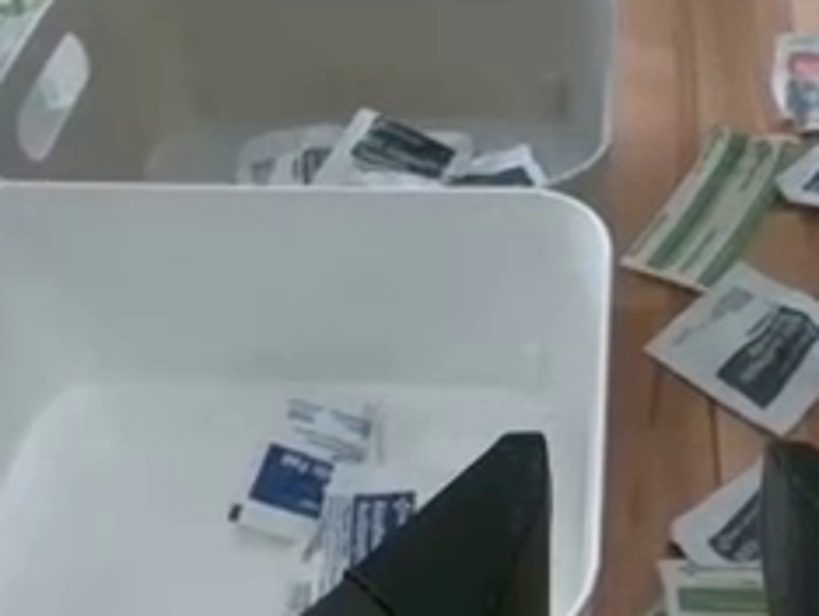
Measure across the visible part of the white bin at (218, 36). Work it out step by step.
Real span ≈ 20.3 cm
Edge pixels: (22, 48), (609, 67)
Span in the image = √((609 - 22)² + (67 - 48)²) = 587 px
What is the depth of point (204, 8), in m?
0.43
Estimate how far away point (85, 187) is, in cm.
31.8
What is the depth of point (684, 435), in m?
0.35
